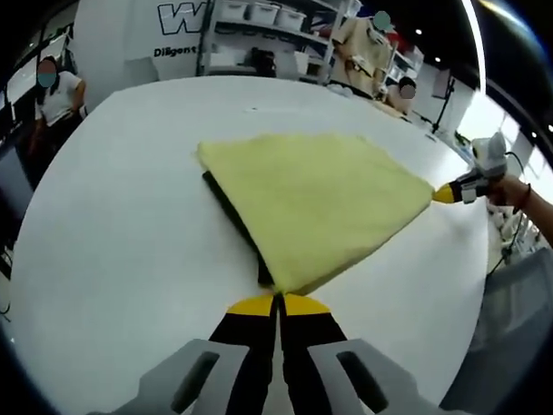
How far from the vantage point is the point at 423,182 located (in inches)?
12.11

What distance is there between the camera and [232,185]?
19.4 centimetres

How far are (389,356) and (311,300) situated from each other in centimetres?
9.8

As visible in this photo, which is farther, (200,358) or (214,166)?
(214,166)

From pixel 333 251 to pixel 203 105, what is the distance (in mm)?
418

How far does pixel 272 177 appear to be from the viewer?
0.680 feet

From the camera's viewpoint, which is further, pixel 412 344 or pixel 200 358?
pixel 412 344

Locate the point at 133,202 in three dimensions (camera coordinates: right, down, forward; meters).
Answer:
(-0.149, -0.005, 0.160)

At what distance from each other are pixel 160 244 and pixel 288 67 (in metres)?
2.00

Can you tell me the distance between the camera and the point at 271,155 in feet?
0.81

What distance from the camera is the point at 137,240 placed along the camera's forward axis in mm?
134

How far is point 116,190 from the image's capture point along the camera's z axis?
0.17m

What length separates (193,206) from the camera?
0.571ft

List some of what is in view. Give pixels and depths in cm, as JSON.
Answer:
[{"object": "yellow garment", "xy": [314, 199], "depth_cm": 19.6}, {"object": "dark template", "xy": [234, 215], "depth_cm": 17.7}, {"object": "white tabletop", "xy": [119, 264], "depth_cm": 11.4}]

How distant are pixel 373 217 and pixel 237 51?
2353mm

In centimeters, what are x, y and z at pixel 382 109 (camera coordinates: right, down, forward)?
(68.7, -63.9, 99.6)

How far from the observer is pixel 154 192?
175 millimetres

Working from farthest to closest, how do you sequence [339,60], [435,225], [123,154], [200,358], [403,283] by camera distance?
1. [339,60]
2. [435,225]
3. [123,154]
4. [403,283]
5. [200,358]
